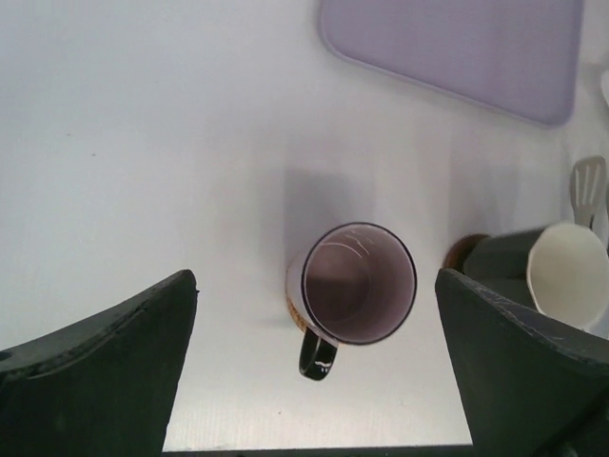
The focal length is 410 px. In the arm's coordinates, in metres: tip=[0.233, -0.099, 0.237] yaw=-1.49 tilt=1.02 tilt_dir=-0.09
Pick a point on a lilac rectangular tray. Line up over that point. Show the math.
Lilac rectangular tray: pixel (488, 49)
Spot straight below the gripper: (252, 279)
Error right in the picture ≈ 0.256 m
Error up in the picture ≈ 0.253 m
Picture right, in the arm's axes = (cos(yaw), sin(yaw)) = (cos(-1.49), sin(-1.49)) = (0.081, -0.997)
Picture up, in the arm's axes = (-sin(yaw), cos(yaw)) = (0.997, 0.081)
Move = error right × picture right + error up × picture up = 0.256 × (0.081, -0.997) + 0.253 × (0.997, 0.081) = (0.273, -0.235) m
New position = tip + move = (0.233, -0.099) + (0.273, -0.235) = (0.506, -0.334) m
Distance to move = √(0.273² + (-0.235)²) = 0.360 m
Lined up before the move (within 0.02 m)? 0.360 ≥ 0.02, so no
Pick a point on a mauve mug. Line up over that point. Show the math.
Mauve mug: pixel (350, 278)
Spot straight below the gripper: (252, 279)
Error right in the picture ≈ 0.090 m
Error up in the picture ≈ 0.001 m
Picture right, in the arm's axes = (cos(yaw), sin(yaw)) = (cos(-1.49), sin(-1.49)) = (0.081, -0.997)
Picture up, in the arm's axes = (-sin(yaw), cos(yaw)) = (0.997, 0.081)
Move = error right × picture right + error up × picture up = 0.090 × (0.081, -0.997) + 0.001 × (0.997, 0.081) = (0.008, -0.090) m
New position = tip + move = (0.233, -0.099) + (0.008, -0.090) = (0.241, -0.189) m
Distance to move = √(0.008² + (-0.090)²) = 0.090 m
Lined up before the move (within 0.02 m)? 0.090 ≥ 0.02, so no
